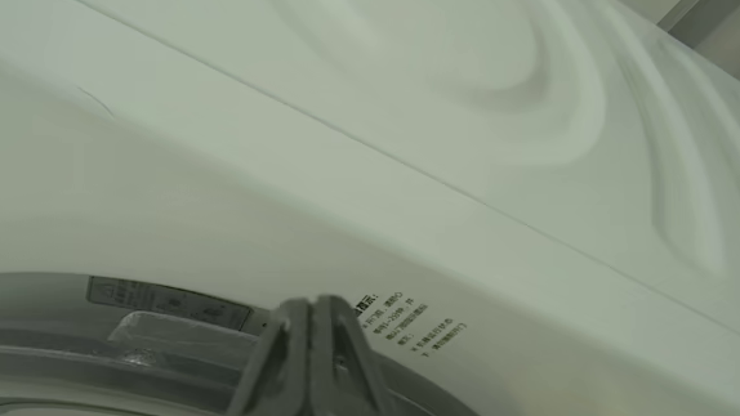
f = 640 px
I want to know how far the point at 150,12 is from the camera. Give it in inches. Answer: 9.3 in
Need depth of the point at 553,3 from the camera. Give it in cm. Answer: 44.6 cm
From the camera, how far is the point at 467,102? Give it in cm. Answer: 31.9 cm
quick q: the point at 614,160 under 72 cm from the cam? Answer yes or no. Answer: yes
